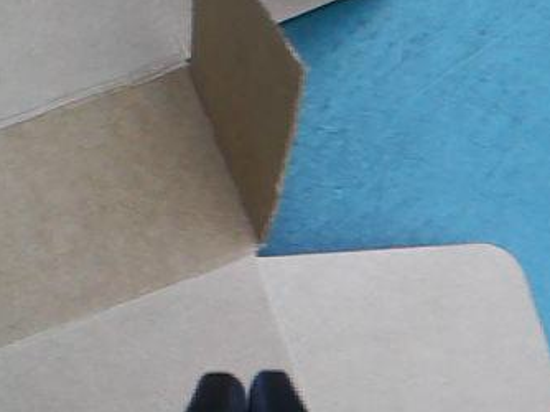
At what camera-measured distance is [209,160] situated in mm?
329

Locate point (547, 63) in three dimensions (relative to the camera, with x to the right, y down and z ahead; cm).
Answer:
(11.7, -6.1, 36.0)

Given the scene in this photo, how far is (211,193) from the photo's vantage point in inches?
12.80

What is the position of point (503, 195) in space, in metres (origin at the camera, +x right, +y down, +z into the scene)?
(0.096, -0.004, 0.352)

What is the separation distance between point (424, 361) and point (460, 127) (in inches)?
3.95

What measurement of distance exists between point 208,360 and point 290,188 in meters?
0.080

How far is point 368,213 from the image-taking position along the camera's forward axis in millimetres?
346

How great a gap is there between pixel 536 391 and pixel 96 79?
224 millimetres

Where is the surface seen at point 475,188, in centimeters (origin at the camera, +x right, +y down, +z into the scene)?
(8.5, -0.7, 35.1)

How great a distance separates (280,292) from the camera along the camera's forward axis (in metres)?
0.329

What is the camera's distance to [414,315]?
1.115 ft

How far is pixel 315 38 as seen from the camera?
13.91 inches

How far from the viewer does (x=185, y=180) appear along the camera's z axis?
0.328 meters

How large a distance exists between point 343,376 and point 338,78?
0.126 metres

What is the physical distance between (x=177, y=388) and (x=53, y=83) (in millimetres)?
137

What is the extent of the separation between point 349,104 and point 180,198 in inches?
3.33

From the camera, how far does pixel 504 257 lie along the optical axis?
13.54 inches

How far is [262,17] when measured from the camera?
0.814 ft
